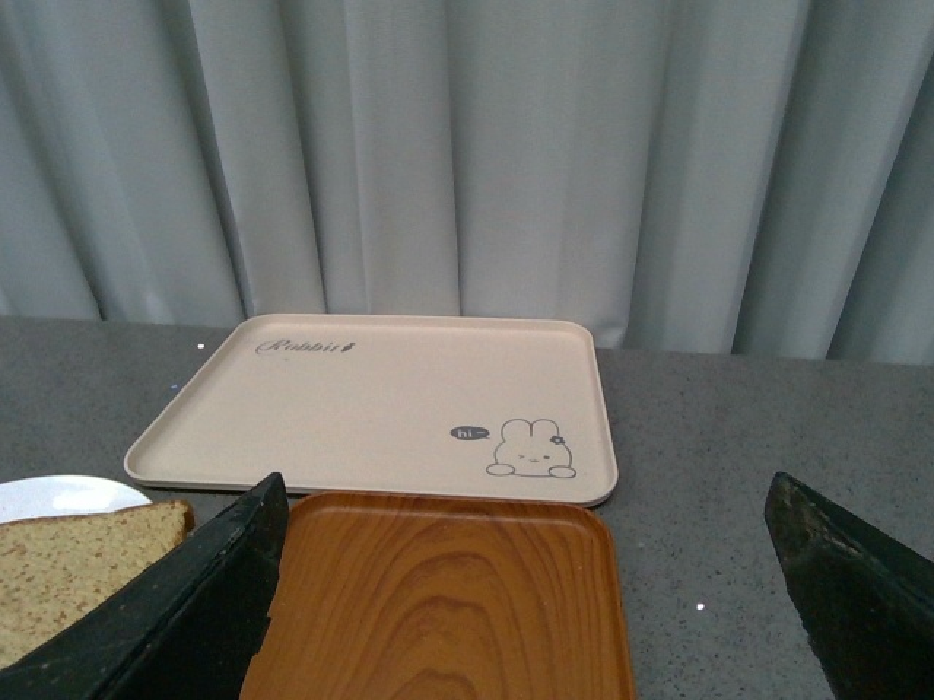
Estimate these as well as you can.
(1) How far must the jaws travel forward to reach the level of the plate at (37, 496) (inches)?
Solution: approximately 8.9in
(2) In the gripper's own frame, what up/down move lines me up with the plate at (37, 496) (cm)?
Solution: 22.0cm down
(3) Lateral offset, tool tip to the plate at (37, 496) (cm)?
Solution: 31.4cm left
